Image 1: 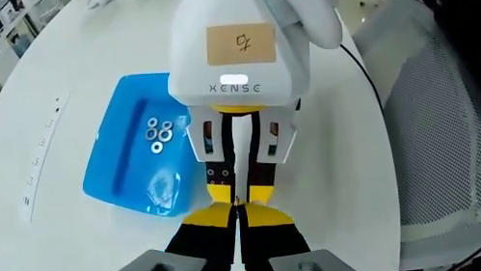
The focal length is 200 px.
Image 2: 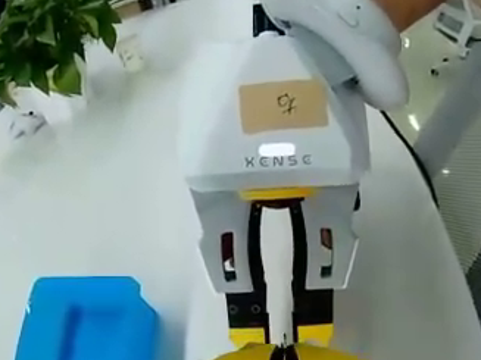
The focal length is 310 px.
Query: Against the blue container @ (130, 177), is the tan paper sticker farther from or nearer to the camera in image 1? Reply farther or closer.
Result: closer
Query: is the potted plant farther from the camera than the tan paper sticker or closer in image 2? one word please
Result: farther
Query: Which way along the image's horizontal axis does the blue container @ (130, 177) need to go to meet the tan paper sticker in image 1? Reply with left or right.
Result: right
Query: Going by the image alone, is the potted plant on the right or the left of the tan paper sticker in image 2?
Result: left
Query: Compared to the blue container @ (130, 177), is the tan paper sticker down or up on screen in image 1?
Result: up
